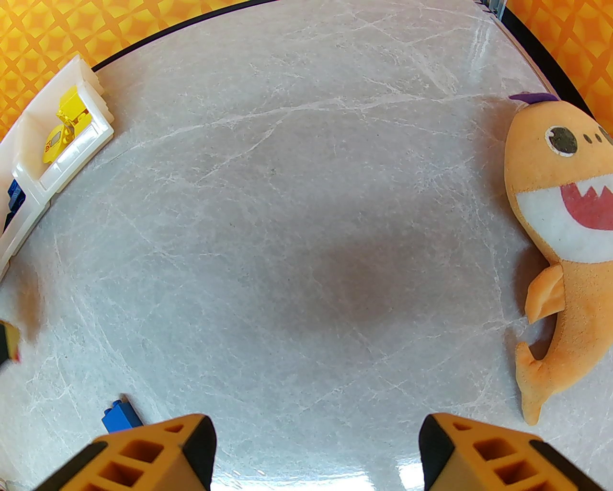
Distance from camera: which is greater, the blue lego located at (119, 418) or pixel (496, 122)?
pixel (496, 122)
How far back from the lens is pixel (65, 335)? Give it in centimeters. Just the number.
24.0
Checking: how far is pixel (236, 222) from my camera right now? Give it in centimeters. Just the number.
24.5
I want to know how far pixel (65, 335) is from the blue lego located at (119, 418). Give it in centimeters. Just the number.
11.1
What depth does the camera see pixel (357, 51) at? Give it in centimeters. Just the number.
28.2
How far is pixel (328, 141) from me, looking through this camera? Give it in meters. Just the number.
0.254
